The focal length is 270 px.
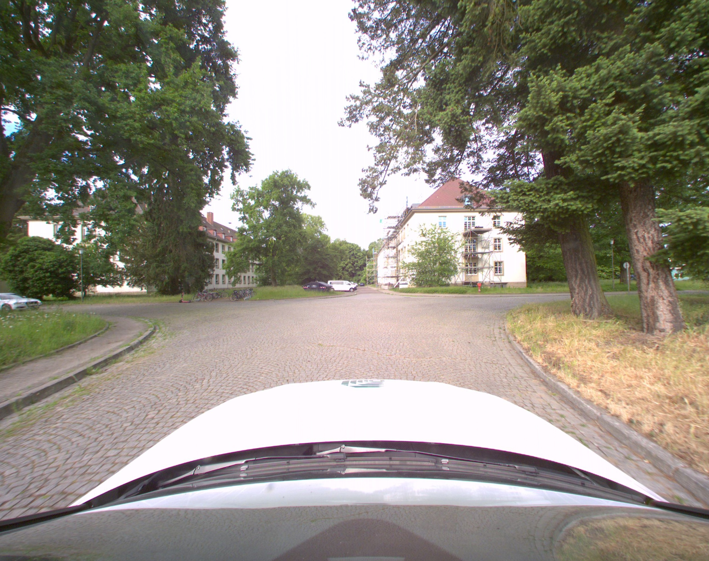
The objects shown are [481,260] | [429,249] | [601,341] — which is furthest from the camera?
[481,260]

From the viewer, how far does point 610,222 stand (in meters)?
29.4

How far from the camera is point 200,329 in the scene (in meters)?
9.54

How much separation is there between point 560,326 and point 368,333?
182 inches

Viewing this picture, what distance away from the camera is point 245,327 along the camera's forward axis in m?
9.55

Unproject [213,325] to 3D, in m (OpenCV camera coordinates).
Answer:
(-5.69, 1.78, 10.35)

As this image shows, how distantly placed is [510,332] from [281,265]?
43.4 meters

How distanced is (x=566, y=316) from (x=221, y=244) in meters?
66.5

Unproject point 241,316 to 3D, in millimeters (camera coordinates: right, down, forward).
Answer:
(-5827, 1822, 13140)

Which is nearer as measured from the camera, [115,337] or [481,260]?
[115,337]

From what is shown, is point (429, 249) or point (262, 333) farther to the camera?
point (429, 249)

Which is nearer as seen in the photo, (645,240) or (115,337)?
(645,240)

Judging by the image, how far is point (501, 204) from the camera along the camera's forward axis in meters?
6.07

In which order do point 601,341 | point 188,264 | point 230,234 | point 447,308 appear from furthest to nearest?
1. point 230,234
2. point 188,264
3. point 447,308
4. point 601,341

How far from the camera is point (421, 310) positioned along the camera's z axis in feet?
44.2

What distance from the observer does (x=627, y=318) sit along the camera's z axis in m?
6.42

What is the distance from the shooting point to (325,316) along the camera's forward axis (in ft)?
38.6

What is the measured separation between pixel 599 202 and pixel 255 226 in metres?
47.5

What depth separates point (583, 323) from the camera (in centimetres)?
632

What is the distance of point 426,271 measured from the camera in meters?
34.1

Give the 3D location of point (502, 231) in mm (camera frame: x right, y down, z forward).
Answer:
(5127, -1667, 9537)

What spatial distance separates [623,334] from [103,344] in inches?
488

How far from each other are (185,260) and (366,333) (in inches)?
1211
